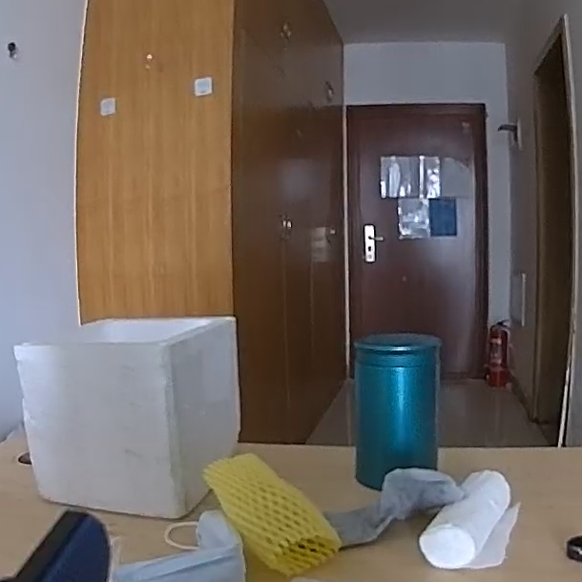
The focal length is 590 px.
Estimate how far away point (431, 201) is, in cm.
411.0
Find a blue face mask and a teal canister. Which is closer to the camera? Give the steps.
Blue face mask: pixel (206, 580), depth ≈ 34.7 cm
Teal canister: pixel (397, 373), depth ≈ 54.4 cm
Compare the depths: 34.7 < 54.4
Closer: blue face mask
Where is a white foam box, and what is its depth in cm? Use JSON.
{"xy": [132, 407], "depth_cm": 47.6}
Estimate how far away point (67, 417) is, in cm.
48.9
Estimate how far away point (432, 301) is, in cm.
422.8
